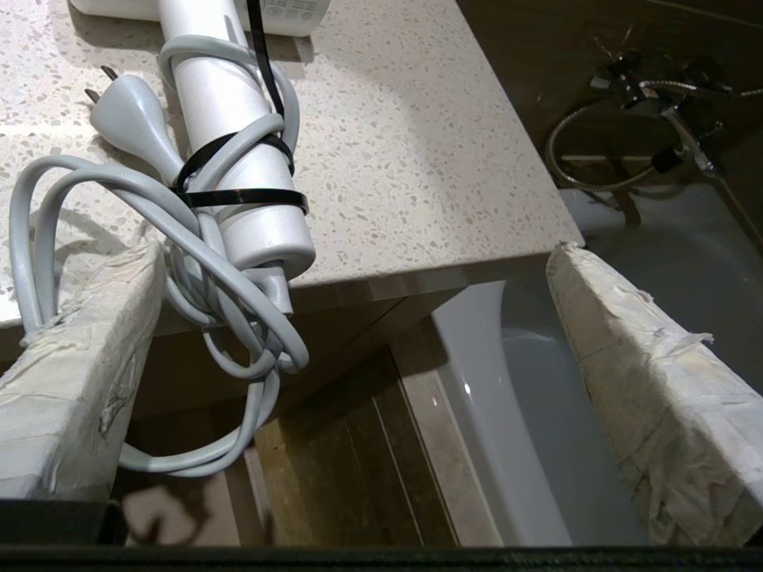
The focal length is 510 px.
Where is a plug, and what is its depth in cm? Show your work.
Location: (128, 119)
Endpoints: (120, 148), (157, 97)
Span in pixels = √((157 − 120)² + (148 − 97)²) = 63 px
True span ≈ 2.7 cm
Distance from the camera = focal length × true span ÷ span in pixels = 510 × 2.7 ÷ 63 = 21.9 cm
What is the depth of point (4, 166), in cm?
20.7
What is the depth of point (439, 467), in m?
0.494
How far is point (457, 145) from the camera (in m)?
0.334
